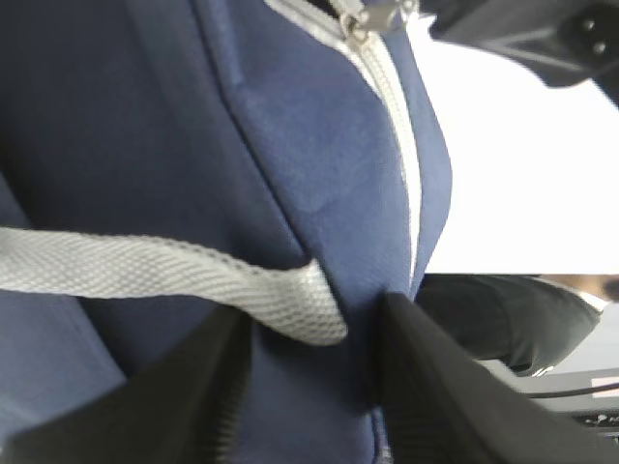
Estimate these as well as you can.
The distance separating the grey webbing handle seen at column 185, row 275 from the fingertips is 4.1 cm.
